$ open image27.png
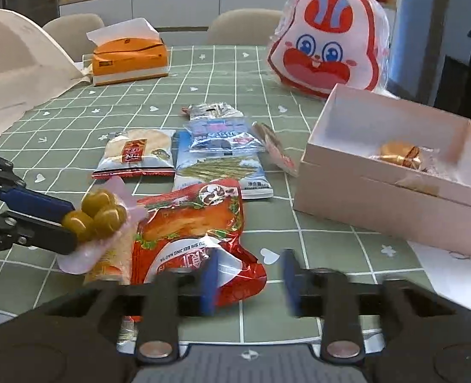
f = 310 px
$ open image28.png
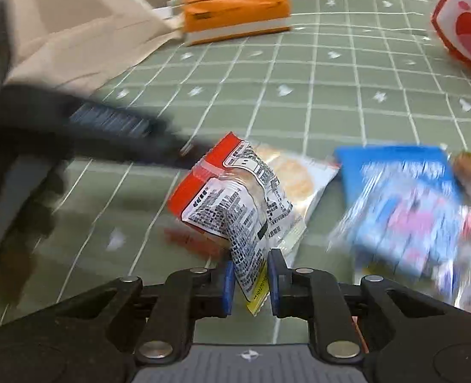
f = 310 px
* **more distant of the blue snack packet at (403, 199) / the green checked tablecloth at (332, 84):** the green checked tablecloth
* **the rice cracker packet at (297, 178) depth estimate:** 21.2 centimetres
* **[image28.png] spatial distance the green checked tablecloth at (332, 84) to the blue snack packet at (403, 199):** 18.3 centimetres
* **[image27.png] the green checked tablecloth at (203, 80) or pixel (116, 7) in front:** the green checked tablecloth at (203, 80)
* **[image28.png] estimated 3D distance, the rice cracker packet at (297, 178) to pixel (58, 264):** 19.1 centimetres
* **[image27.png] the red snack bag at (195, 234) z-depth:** 23.0 centimetres
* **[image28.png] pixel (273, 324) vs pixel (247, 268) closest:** pixel (247, 268)
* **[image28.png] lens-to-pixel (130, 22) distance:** 44.4 centimetres
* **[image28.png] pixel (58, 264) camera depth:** 21.4 centimetres
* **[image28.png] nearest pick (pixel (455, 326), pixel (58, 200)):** pixel (455, 326)
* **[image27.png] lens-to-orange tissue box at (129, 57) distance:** 56.0 centimetres
